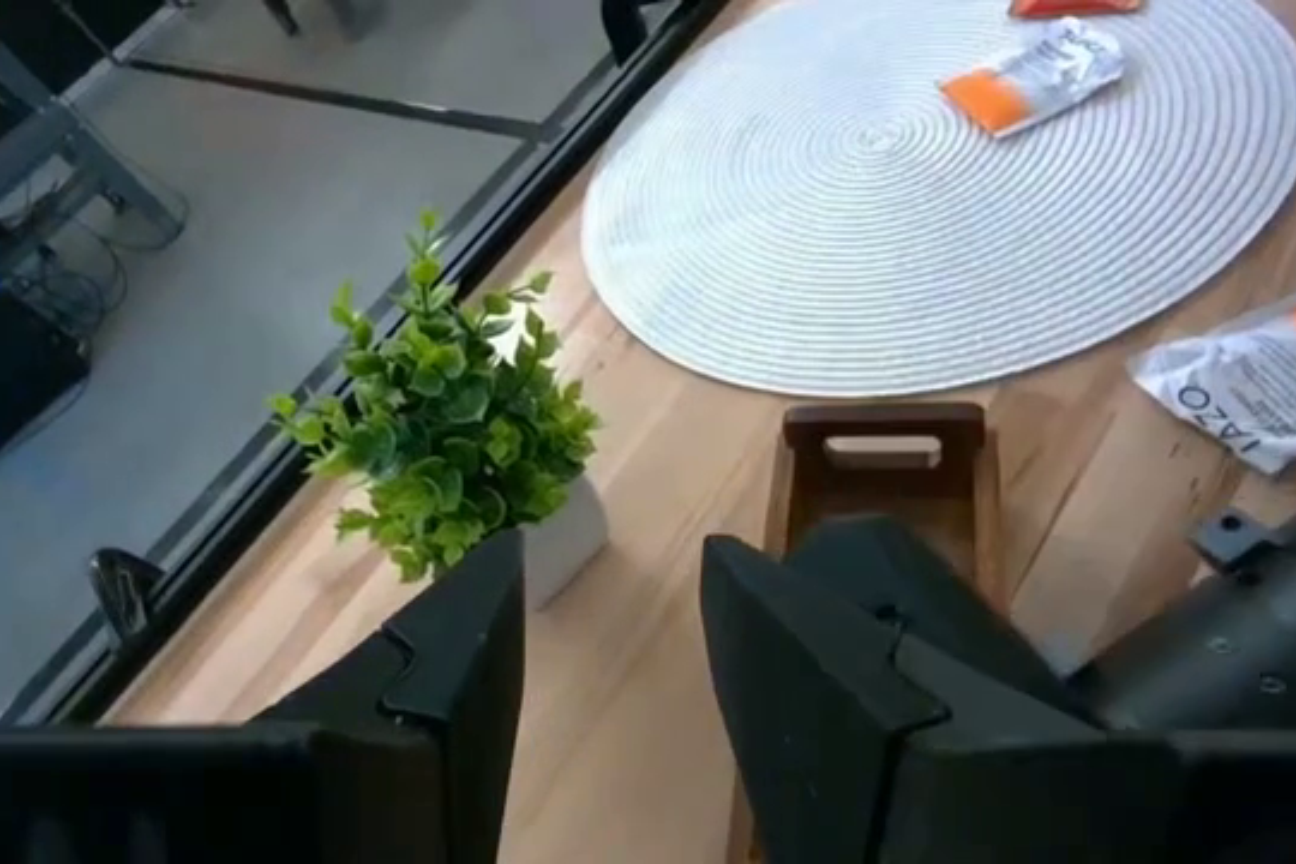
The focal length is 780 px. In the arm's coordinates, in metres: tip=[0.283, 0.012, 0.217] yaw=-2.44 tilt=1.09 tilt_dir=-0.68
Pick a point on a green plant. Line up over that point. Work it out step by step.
Green plant: pixel (442, 433)
Spot straight below the gripper: below the image
Offset right in the image ≈ -0.091 m
Offset up in the image ≈ 0.133 m
Image right, in the arm's axes = (cos(yaw), sin(yaw)) = (cos(-2.44), sin(-2.44)) = (-0.764, -0.645)
Image up, in the arm's axes = (-sin(yaw), cos(yaw)) = (0.645, -0.764)
Move = offset right * image right + offset up * image up = -0.091 * (-0.764, -0.645) + 0.133 * (0.645, -0.764) = (0.155, -0.043) m
Goal = tip + move = (0.283, 0.012) + (0.155, -0.043) = (0.438, -0.031) m
Length of the move = sqrt(0.155^2 + (-0.043)^2) = 0.161 m
Lined up before moving (within 0.02 m)? 0.161 >= 0.02, so no
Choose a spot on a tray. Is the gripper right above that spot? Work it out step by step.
Tray: pixel (886, 469)
Spot straight below the gripper: below the image
Offset right in the image ≈ 0.066 m
Offset up in the image ≈ 0.140 m
Image right, in the arm's axes = (cos(yaw), sin(yaw)) = (cos(-2.44), sin(-2.44)) = (-0.764, -0.645)
Image up, in the arm's axes = (-sin(yaw), cos(yaw)) = (0.645, -0.764)
Move = offset right * image right + offset up * image up = 0.066 * (-0.764, -0.645) + 0.140 * (0.645, -0.764) = (0.040, -0.150) m
Goal = tip + move = (0.283, 0.012) + (0.040, -0.150) = (0.323, -0.138) m
Length of the move = sqrt(0.040^2 + (-0.150)^2) = 0.155 m
Lined up (within 0.02 m)? 0.155 >= 0.02, so no
